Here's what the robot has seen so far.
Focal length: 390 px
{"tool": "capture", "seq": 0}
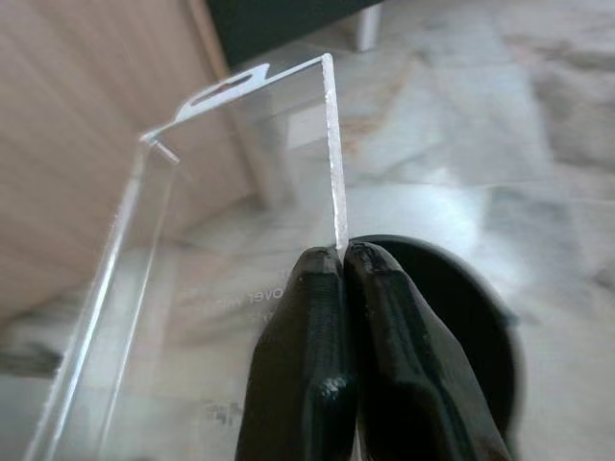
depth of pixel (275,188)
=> about 170 mm
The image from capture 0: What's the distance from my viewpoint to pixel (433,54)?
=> about 909 mm
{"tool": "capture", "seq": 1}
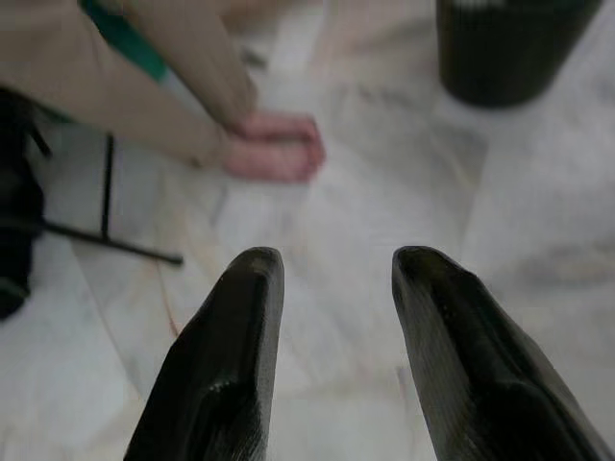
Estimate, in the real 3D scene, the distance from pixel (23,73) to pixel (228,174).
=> about 487 mm
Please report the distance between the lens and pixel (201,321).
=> about 68 mm
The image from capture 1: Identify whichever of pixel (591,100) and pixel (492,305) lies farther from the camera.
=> pixel (591,100)
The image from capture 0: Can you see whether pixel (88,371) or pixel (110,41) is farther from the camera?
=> pixel (110,41)
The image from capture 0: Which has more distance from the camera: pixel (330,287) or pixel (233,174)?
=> pixel (233,174)
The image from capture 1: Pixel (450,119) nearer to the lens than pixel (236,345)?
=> no
